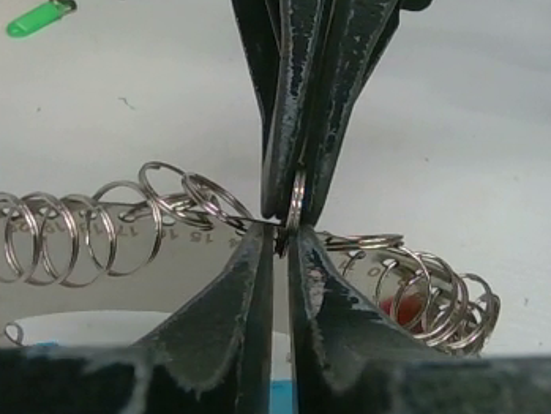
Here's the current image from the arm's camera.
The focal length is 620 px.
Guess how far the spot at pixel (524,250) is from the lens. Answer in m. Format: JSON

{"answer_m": 0.334}

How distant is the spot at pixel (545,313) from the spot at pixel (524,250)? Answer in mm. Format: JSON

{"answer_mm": 38}

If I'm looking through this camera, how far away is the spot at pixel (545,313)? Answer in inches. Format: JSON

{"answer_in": 12.2}

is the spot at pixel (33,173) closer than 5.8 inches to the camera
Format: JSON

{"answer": false}

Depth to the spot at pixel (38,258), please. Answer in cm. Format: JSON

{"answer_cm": 15.5}

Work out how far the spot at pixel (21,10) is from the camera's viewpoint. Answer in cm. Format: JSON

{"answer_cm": 48.0}

